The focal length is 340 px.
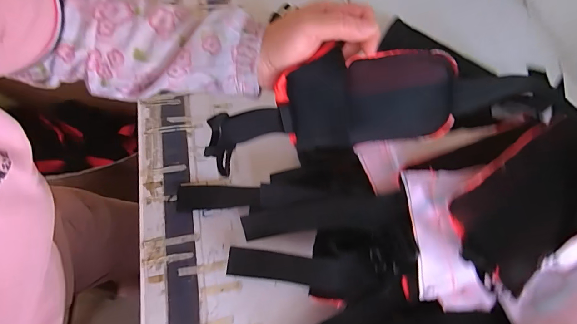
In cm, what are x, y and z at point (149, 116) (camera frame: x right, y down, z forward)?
(-22.9, -7.5, 55.4)

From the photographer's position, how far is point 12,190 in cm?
22.6

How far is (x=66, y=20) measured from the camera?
286 mm

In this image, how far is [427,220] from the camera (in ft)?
1.231

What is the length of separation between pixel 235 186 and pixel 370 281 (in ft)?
0.768

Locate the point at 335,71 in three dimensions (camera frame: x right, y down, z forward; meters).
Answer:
(0.042, -0.080, 0.298)

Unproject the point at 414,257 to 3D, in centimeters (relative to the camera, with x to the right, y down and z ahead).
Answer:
(13.7, 10.4, 36.6)

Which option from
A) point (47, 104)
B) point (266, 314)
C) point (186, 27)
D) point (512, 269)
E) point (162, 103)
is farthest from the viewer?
point (47, 104)

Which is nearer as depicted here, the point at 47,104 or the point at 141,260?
the point at 141,260

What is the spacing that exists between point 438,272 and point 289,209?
19.3 centimetres

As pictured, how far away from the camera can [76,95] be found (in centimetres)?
118.6

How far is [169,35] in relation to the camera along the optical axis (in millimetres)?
303

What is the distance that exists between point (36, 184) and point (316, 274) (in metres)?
0.296

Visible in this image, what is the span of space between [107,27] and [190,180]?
0.835 feet

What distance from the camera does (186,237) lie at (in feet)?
1.543

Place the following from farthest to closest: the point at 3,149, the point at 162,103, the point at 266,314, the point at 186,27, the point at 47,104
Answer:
the point at 47,104
the point at 162,103
the point at 266,314
the point at 186,27
the point at 3,149

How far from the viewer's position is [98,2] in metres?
0.290

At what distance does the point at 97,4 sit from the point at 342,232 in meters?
0.345

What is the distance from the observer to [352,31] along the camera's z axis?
282mm

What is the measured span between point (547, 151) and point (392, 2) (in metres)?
0.697

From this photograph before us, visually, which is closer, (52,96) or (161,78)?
(161,78)

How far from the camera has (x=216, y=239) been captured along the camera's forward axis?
47.1cm

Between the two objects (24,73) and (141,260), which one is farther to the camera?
(141,260)
